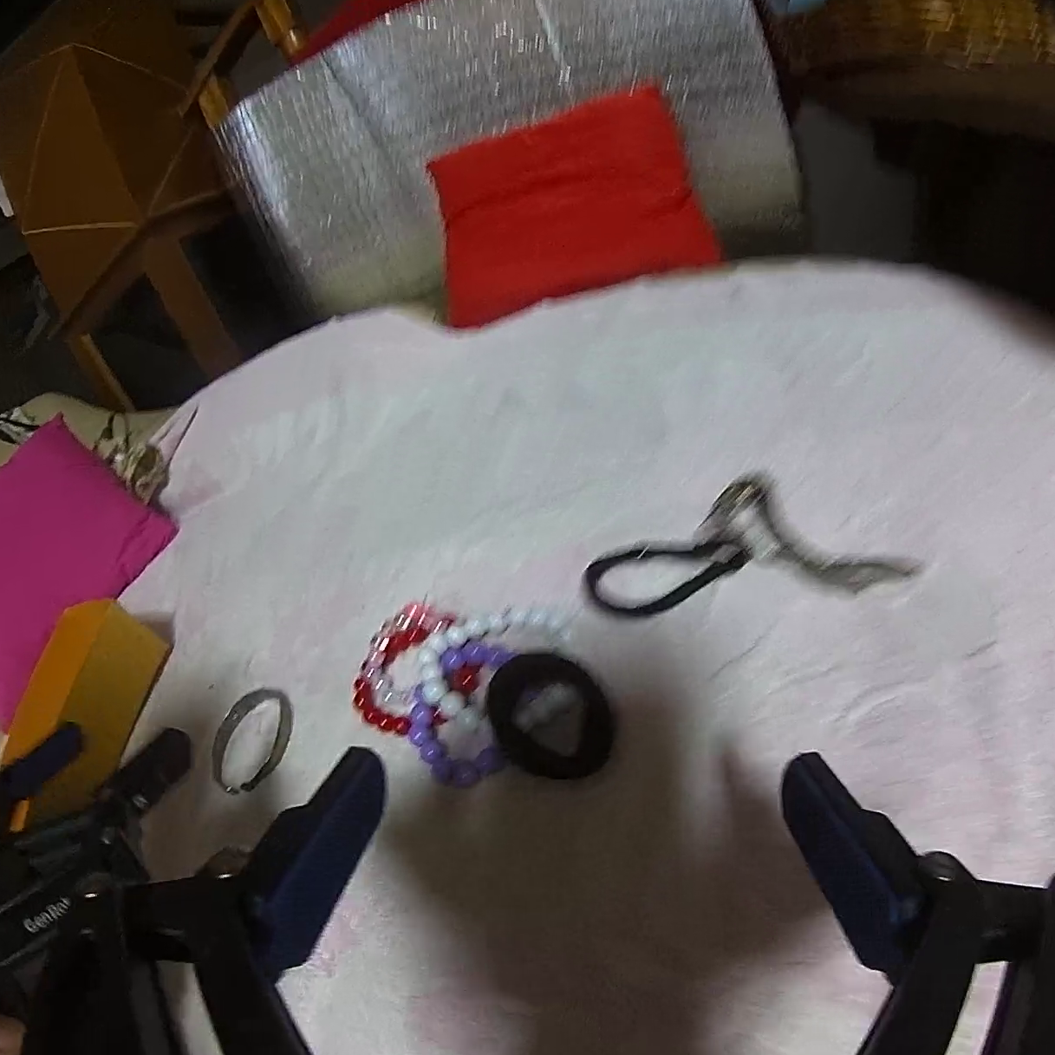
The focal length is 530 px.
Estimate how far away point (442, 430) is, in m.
0.386
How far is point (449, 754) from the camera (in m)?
0.195
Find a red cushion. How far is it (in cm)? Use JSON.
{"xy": [576, 201], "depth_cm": 59.7}
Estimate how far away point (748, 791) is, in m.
0.157
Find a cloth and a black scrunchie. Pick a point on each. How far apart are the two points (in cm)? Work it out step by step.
Cloth: at (620, 945), depth ≈ 13.7 cm
Black scrunchie: at (524, 674), depth ≈ 18.5 cm
Gap in the image plane ≈ 8.4 cm
Depth gap = 18.5 − 13.7 = 4.8 cm
Straight-line distance = √(gap in the image plane² + depth gap²) = √(8.4² + 4.8²) = 9.7 cm
